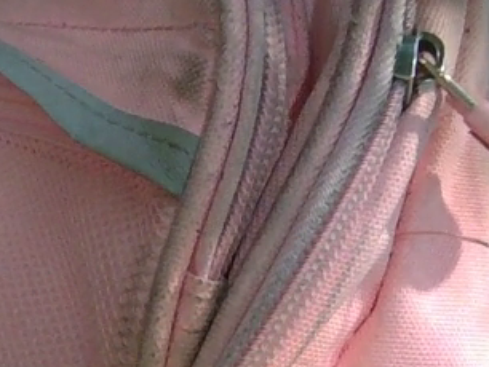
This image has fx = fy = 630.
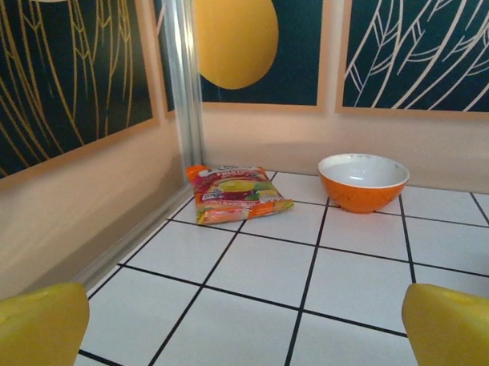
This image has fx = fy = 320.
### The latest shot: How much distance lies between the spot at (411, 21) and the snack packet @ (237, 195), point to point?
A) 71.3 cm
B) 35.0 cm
B

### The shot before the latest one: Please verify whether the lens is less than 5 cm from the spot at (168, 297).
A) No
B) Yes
A

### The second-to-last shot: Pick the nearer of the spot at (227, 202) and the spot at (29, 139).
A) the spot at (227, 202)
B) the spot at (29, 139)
A

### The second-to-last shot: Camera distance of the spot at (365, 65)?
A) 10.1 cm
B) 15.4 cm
A

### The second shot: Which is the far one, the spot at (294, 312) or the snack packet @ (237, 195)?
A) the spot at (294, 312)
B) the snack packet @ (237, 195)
B

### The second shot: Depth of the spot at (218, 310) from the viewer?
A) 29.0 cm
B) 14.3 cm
A

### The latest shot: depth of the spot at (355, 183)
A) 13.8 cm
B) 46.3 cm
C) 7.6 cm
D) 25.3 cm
B

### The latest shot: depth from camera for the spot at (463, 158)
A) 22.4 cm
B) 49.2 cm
B

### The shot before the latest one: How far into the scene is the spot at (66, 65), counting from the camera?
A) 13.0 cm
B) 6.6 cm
A

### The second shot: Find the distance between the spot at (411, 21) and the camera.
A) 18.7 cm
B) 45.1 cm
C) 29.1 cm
B

